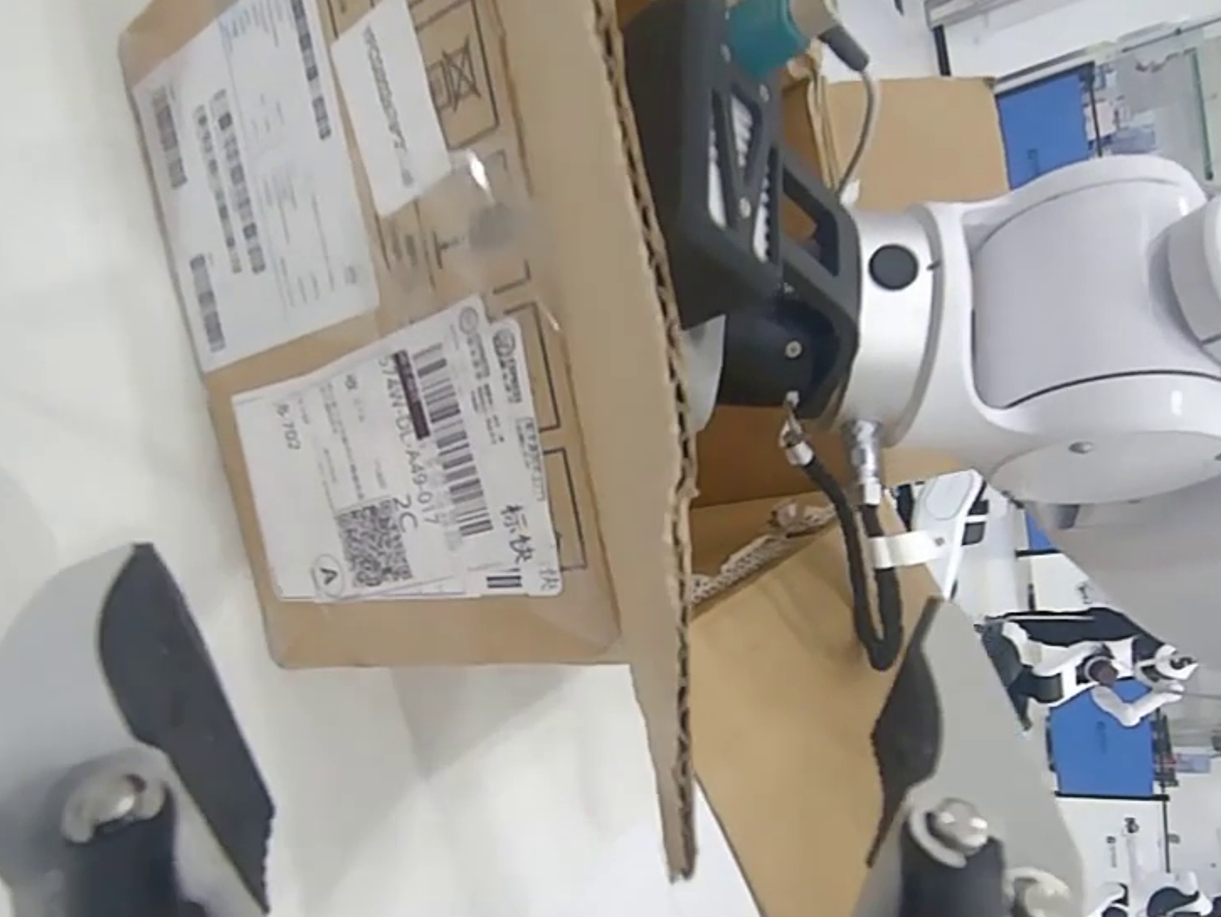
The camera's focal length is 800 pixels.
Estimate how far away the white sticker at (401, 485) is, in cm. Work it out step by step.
Actual span ~ 7.6 cm
Endpoints: (370, 345), (425, 594)
Apparent span = sqrt((425 - 370)**2 + (594 - 345)**2) = 255 px
Depth = focal length * actual span / apparent span = 800 * 7.6 / 255 = 23.8 cm
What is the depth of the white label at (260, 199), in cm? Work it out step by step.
Actual span ~ 9.7 cm
Endpoints: (219, 17), (292, 337)
Apparent span = sqrt((292 - 219)**2 + (337 - 17)**2) = 328 px
Depth = focal length * actual span / apparent span = 800 * 9.7 / 328 = 23.7 cm
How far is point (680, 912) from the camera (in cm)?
173.3
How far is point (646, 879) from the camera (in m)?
1.671
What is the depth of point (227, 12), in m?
0.233
